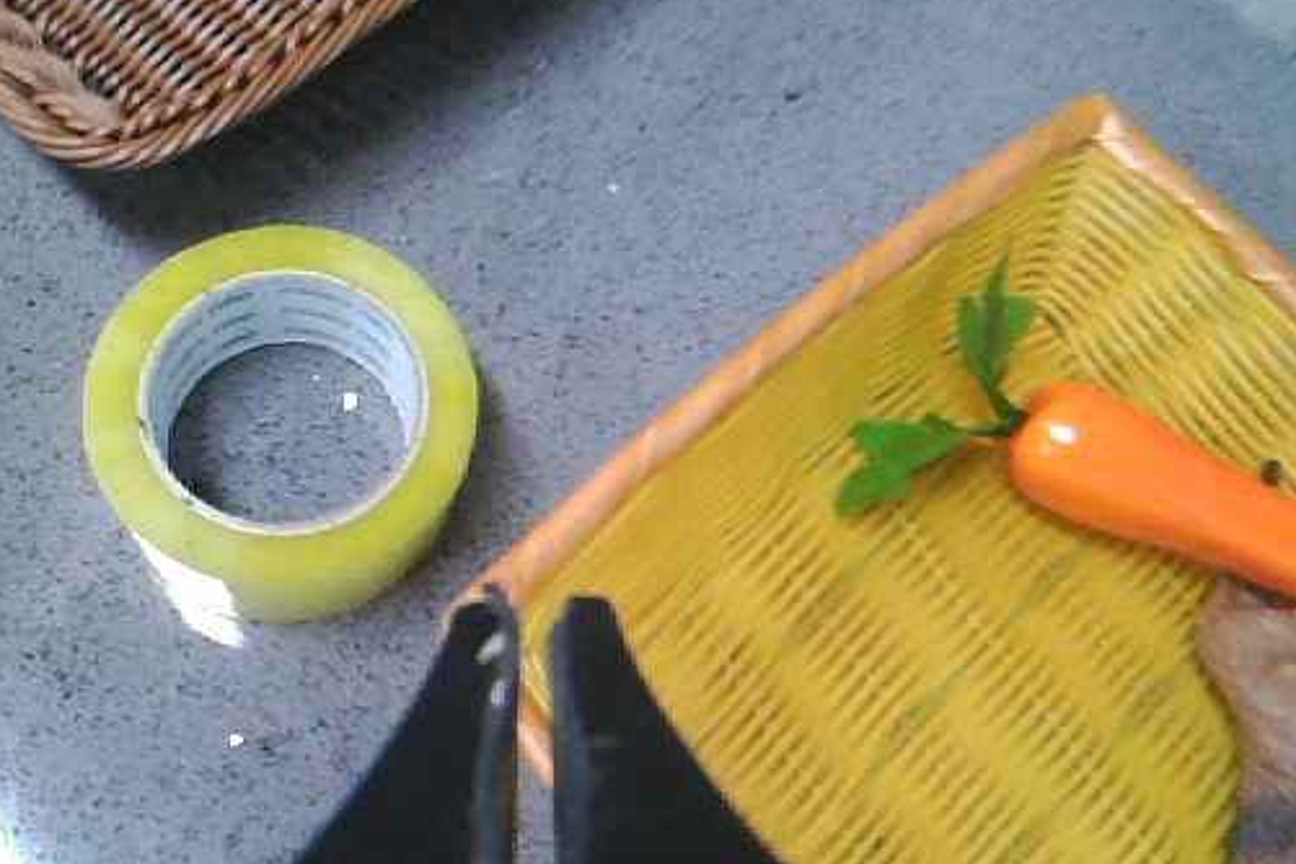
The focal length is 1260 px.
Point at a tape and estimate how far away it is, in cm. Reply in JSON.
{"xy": [244, 291], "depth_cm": 37.8}
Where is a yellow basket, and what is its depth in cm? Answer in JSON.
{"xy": [945, 697], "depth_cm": 39.3}
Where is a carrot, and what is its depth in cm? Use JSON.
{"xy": [1090, 453], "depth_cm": 39.1}
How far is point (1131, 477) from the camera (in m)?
0.390
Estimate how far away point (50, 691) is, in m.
0.364
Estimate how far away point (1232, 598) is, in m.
0.400
